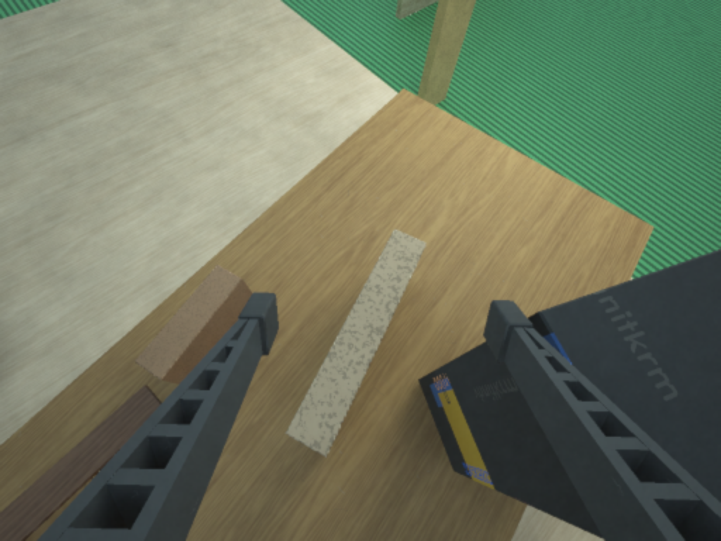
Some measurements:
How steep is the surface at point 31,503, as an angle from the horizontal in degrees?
0 deg

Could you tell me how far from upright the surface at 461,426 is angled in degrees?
0 deg

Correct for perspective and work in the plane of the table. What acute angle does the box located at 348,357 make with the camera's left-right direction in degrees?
64 deg

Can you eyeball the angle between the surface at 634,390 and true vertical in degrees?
90 deg

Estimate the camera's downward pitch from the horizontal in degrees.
65 deg

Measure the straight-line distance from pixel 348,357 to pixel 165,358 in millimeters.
134 millimetres

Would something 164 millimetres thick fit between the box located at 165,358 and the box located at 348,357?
No

